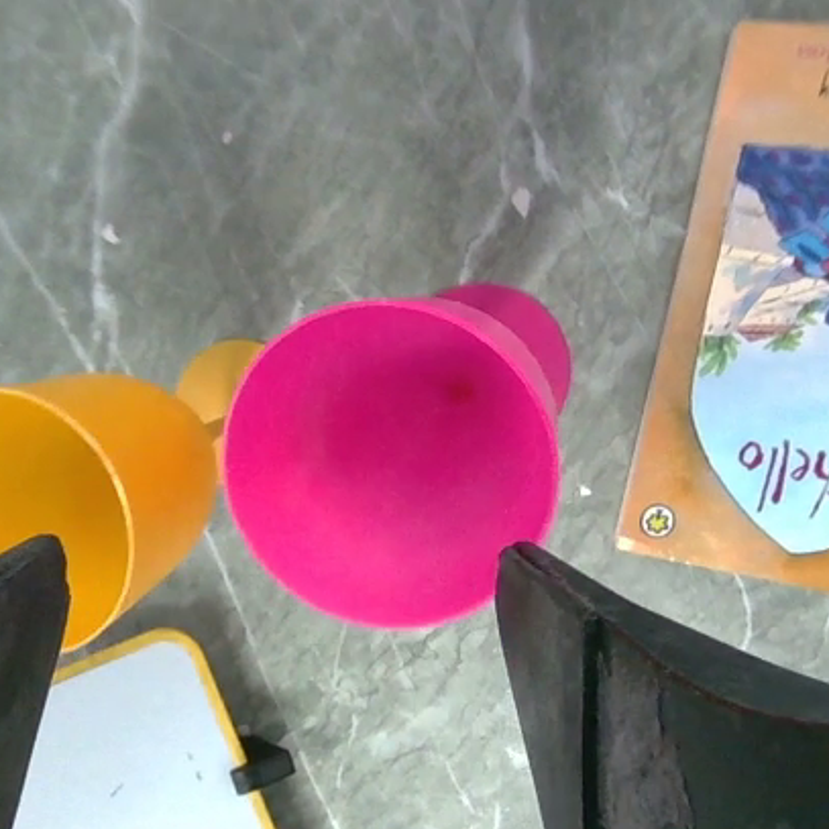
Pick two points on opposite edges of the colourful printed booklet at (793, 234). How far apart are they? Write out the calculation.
True span ≈ 20.0 cm
Edges: (782, 578), (800, 24)
Span in pixels = √((800 - 782)² + (578 - 24)²) = 554 px
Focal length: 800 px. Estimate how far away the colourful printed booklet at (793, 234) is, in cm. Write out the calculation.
Depth = focal length × true span / span in pixels = 800 × 20.0 / 554 = 28.9 cm
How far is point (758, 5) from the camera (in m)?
0.278
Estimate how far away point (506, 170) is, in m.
0.320
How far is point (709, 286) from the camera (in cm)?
29.6
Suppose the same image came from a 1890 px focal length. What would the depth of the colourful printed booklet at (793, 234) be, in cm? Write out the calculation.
Depth = focal length × true span / span in pixels = 1890 × 20.0 / 554 = 68.2 cm
